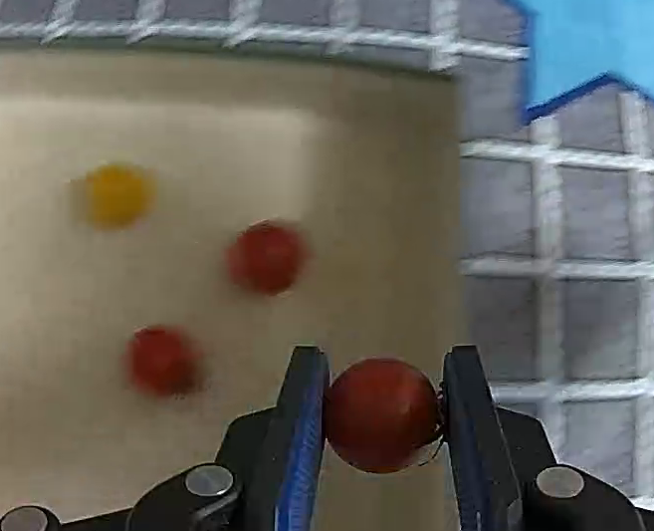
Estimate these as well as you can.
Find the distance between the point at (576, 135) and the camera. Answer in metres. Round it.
0.21 m

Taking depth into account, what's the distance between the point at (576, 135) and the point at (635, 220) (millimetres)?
39 mm

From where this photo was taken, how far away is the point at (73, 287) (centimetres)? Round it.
19 cm

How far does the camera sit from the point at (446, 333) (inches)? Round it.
7 in

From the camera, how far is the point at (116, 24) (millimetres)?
218 mm

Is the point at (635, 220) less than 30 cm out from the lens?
Yes

